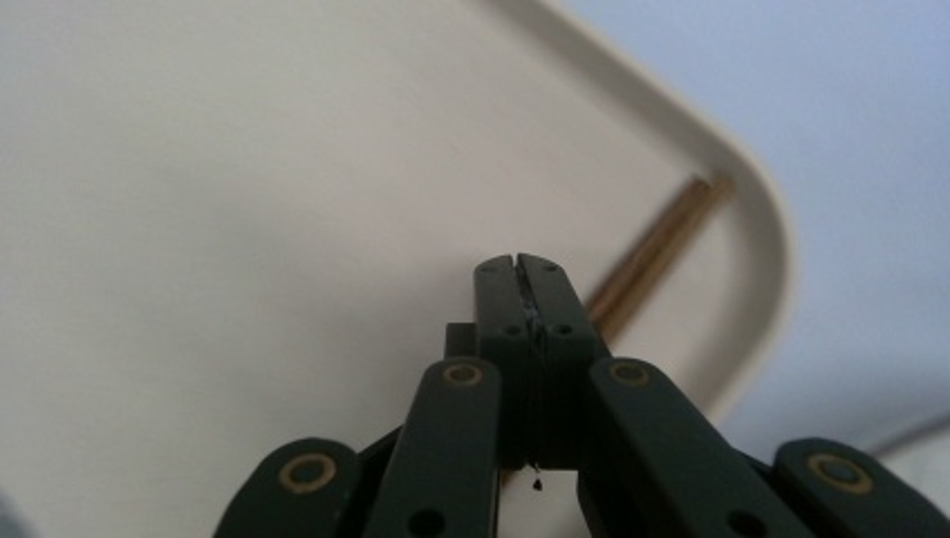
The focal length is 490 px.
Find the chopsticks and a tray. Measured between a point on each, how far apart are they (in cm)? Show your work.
Chopsticks: pixel (662, 240), depth: about 11.8 cm
Tray: pixel (222, 223), depth: about 12.1 cm
Difference in the image plane: about 10.9 cm
Depth difference = 12.1 - 11.8 = 0.3 cm
Distance = sqrt(difference in the image plane^2 + depth difference^2) = sqrt(10.9^2 + 0.3^2) = 10.9 cm
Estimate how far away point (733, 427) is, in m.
0.120
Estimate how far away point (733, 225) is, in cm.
11.7
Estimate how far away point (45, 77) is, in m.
0.124
